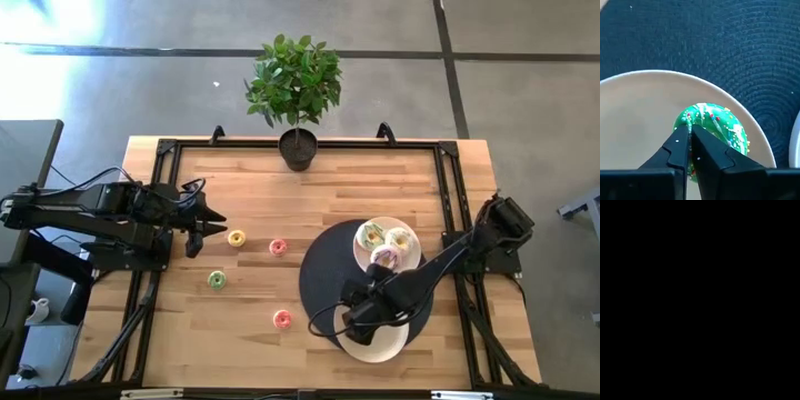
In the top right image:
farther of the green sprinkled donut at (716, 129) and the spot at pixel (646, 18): the spot at pixel (646, 18)
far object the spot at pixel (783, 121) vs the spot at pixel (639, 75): the spot at pixel (783, 121)
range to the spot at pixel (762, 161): 15.7 centimeters
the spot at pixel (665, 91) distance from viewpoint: 14.3 centimeters
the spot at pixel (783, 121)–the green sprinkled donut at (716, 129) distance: 10.0 centimeters
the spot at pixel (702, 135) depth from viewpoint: 8.9 centimeters
